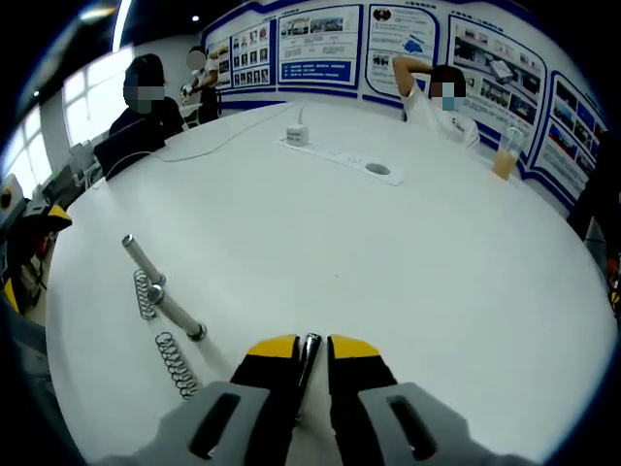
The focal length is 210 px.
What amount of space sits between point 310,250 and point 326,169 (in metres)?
0.17

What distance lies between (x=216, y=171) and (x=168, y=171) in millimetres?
135

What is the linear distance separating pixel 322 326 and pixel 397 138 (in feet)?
1.73

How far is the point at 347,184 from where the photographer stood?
26.8cm

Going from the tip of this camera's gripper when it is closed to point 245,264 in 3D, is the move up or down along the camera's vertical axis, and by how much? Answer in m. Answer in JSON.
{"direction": "up", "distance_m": 0.040}

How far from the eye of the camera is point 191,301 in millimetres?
140

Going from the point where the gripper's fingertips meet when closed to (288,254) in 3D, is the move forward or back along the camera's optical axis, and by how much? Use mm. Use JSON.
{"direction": "forward", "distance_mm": 54}

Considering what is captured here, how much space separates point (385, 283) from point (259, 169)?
0.25m

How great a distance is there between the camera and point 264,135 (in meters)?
0.43

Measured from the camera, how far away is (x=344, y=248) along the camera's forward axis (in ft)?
0.61

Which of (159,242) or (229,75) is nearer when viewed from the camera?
(159,242)

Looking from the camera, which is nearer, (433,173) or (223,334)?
(223,334)

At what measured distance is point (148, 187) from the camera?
274 mm

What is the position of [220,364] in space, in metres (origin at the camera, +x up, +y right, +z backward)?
(-0.084, -0.063, -0.109)

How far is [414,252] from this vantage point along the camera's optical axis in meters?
0.18

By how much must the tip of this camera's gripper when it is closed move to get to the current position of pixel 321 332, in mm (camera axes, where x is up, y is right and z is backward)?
(-2, 1, -6)

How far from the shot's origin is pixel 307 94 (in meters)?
2.05

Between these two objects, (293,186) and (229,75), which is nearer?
(293,186)

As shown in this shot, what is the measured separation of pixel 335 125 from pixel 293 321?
534 millimetres

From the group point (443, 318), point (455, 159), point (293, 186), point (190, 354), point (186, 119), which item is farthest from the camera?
point (186, 119)

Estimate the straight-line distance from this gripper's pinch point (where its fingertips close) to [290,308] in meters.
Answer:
0.03

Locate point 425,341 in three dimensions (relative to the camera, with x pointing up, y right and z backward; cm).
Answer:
(-7.6, 8.3, -12.3)

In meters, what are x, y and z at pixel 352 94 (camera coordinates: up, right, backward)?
(1.537, 0.407, -1.734)

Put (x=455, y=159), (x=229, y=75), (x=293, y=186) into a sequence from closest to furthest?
(x=293, y=186), (x=455, y=159), (x=229, y=75)

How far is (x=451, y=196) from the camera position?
0.888 ft

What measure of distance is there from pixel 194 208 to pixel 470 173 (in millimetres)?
562

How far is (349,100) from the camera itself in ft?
5.93
